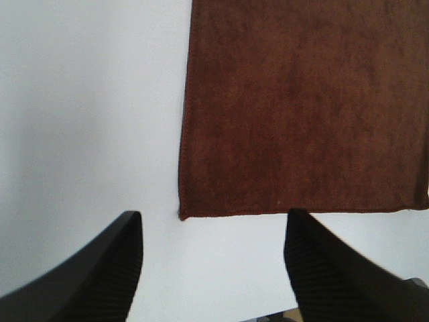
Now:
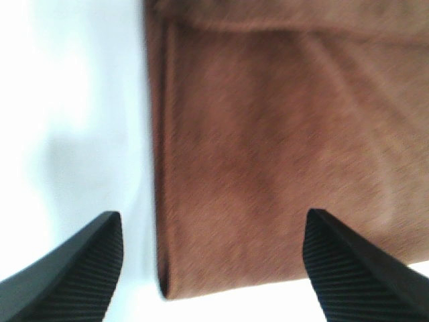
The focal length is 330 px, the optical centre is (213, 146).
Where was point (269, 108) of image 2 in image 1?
out of view
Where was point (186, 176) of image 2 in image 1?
out of view
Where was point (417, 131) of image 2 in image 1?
out of view
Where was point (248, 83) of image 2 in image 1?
out of view
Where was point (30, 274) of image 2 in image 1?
on the gripper
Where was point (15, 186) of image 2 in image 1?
out of view
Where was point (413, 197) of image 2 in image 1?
out of view
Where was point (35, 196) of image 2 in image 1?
out of view
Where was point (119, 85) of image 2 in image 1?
out of view
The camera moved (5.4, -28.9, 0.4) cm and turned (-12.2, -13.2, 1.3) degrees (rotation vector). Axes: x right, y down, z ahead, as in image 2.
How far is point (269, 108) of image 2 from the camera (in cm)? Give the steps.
Same point in image 1: out of view, so can't triangulate
Depth by eye ≈ 19.2 cm
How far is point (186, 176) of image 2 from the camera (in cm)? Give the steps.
Same point in image 1: out of view, so can't triangulate
Depth by eye ≈ 18.2 cm
